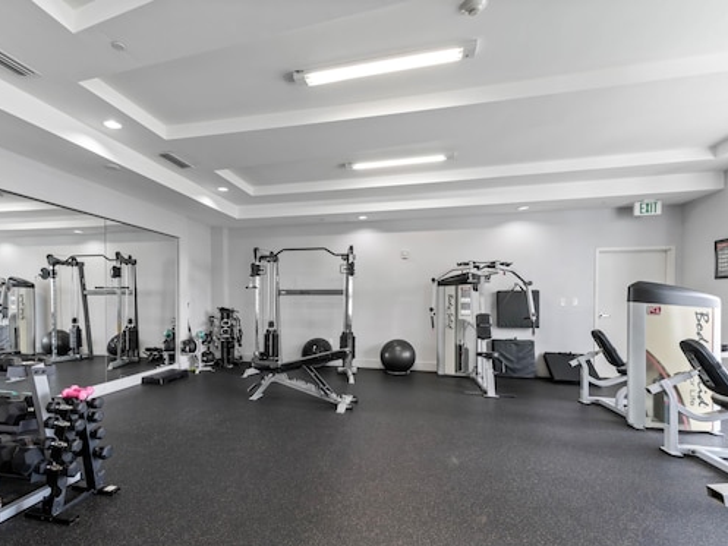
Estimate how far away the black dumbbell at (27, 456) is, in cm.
208.4
